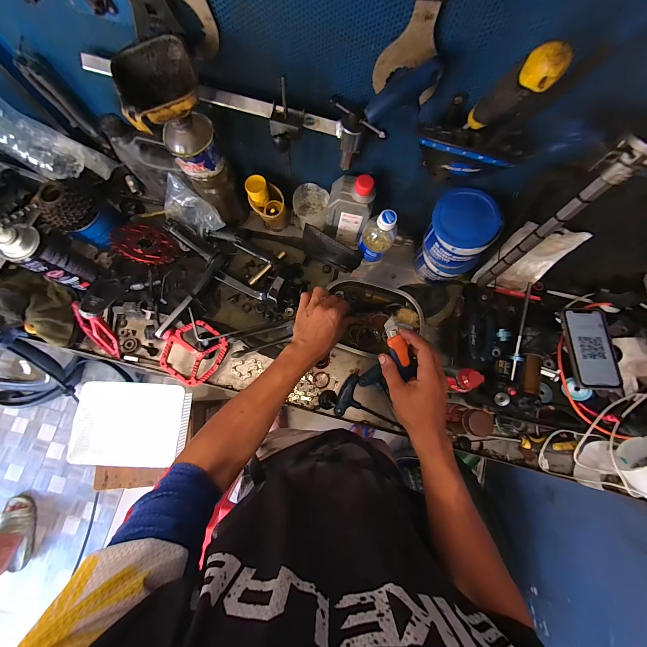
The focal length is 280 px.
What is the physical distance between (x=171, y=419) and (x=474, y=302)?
1.20 metres

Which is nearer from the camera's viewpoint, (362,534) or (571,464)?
(362,534)

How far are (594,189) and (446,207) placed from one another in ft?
0.57

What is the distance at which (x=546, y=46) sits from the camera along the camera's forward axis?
0.21m

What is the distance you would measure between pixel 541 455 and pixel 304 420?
0.95 meters

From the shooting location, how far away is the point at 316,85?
37.3cm

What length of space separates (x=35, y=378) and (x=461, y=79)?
2.00 m

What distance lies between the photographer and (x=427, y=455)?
37.8cm

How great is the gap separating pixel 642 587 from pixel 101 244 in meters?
1.26

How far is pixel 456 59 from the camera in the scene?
30.9cm

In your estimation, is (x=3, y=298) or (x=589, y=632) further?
(x=589, y=632)

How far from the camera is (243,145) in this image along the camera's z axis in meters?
0.50

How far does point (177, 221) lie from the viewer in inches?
23.00

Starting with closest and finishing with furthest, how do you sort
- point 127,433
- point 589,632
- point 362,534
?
point 362,534
point 589,632
point 127,433

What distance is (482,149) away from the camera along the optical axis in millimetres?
344

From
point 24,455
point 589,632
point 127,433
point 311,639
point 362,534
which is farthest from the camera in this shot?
point 24,455

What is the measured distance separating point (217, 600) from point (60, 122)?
2.628ft

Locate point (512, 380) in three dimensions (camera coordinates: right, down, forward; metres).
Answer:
(0.342, 0.103, 0.510)

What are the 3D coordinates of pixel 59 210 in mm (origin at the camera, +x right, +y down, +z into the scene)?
(-470, -201, 502)

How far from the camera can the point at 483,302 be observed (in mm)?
562

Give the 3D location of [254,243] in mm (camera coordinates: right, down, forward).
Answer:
(-146, -169, 598)

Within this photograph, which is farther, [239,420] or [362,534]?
[239,420]

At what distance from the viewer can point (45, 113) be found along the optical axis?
0.53 meters
